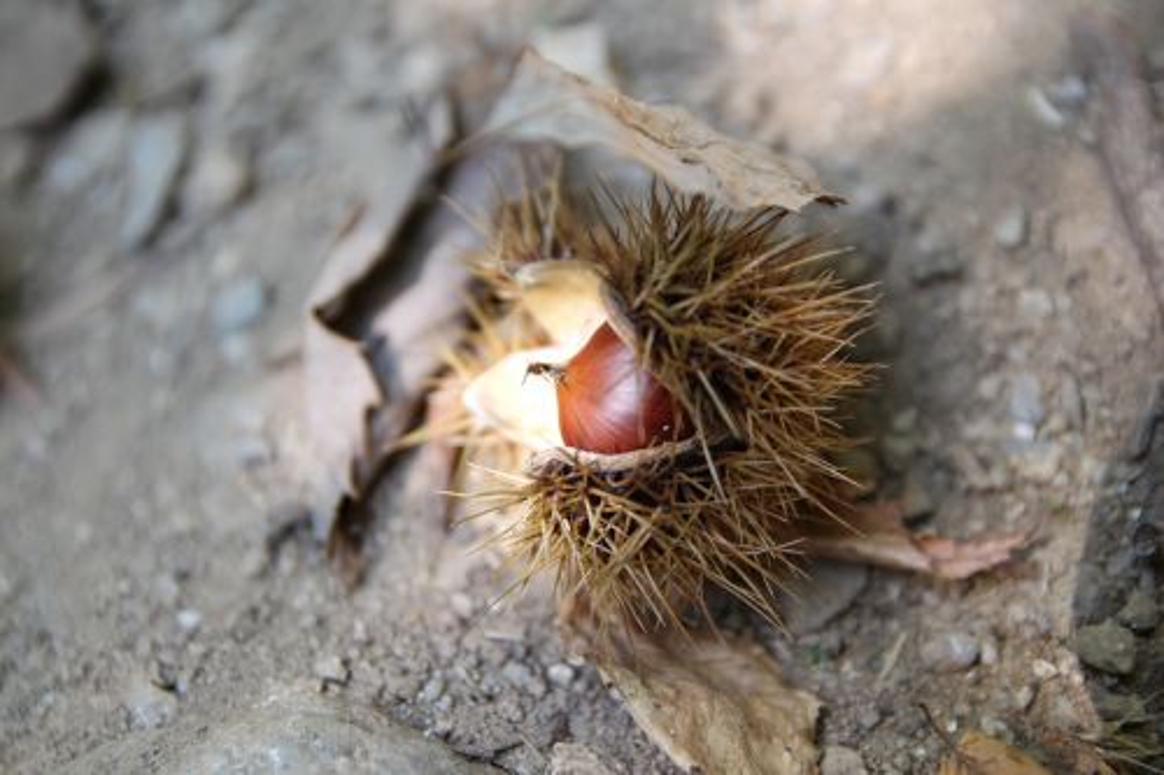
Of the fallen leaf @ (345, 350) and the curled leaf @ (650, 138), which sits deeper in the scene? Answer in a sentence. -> That's the fallen leaf.
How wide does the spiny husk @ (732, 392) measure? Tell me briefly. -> roughly 6.5 cm
